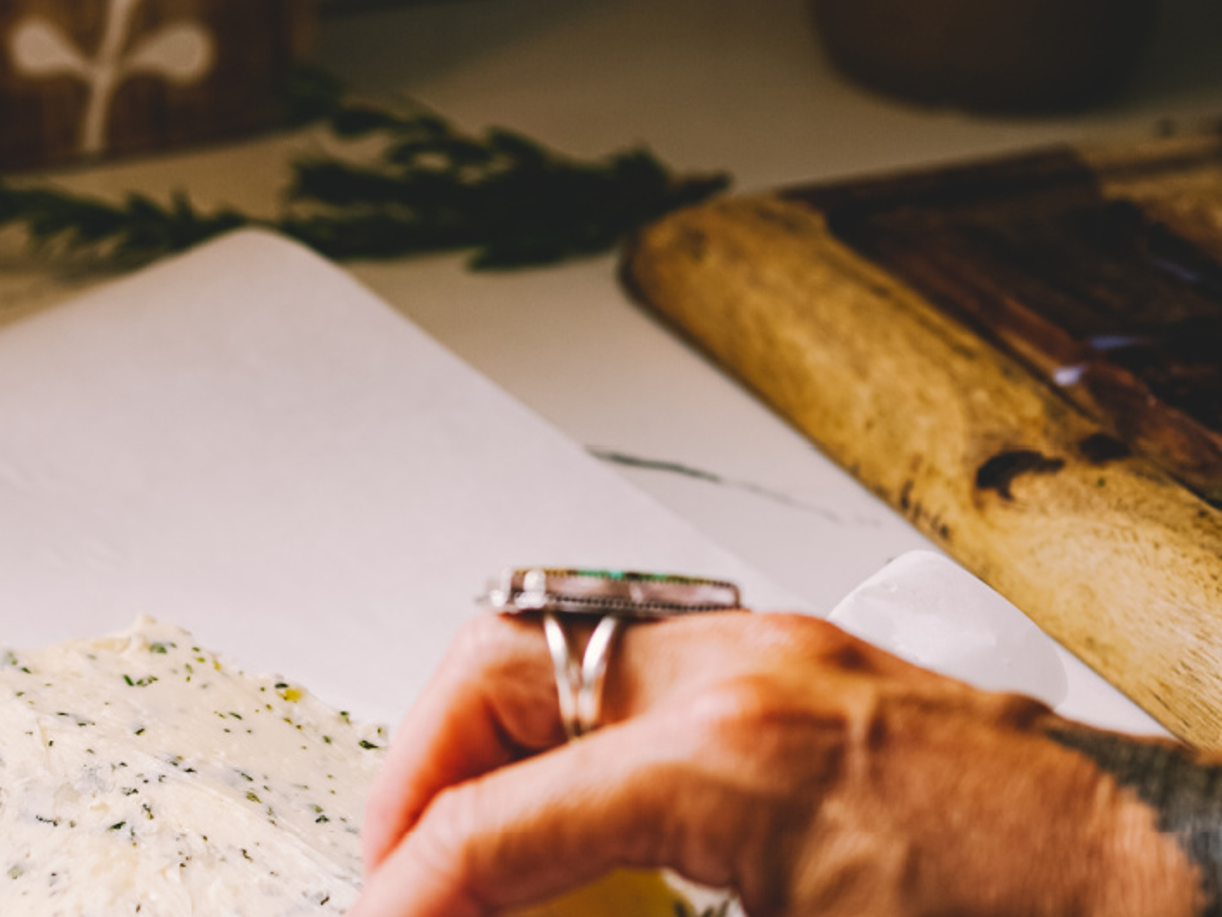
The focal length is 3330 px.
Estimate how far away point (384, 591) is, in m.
0.608
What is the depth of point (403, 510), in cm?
63.0
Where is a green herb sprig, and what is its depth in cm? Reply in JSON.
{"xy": [320, 199], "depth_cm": 76.5}
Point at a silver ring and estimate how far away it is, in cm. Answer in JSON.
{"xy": [603, 615], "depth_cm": 50.0}
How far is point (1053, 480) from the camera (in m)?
0.622
